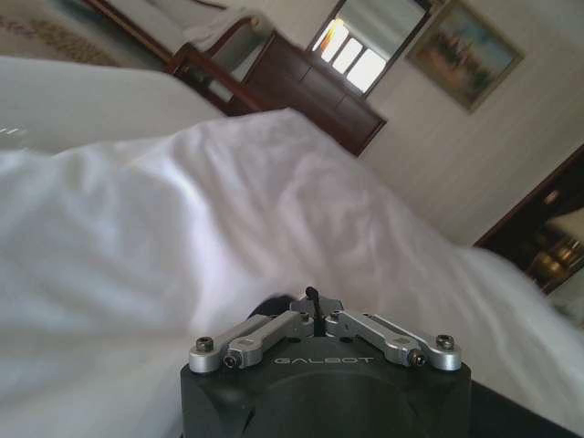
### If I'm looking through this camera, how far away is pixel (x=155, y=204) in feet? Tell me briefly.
Looks like 1 ft.

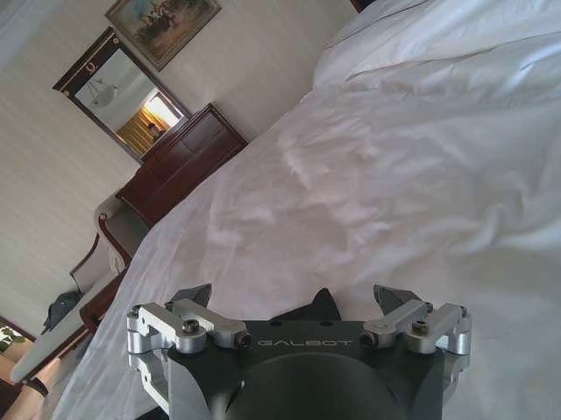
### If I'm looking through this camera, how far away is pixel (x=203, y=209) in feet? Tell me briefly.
Looks like 4 ft.

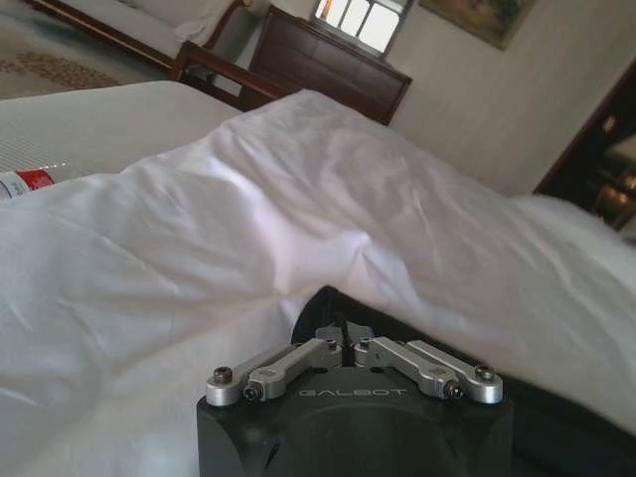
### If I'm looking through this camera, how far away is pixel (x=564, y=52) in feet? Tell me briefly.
Looks like 10 ft.

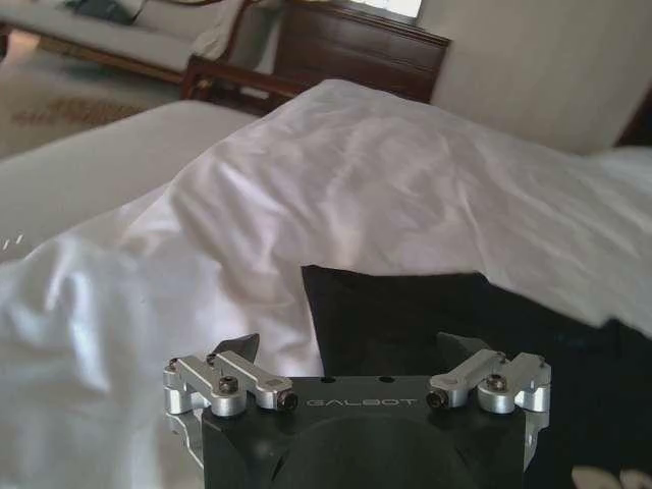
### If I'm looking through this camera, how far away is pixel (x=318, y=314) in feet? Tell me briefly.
Looks like 1 ft.

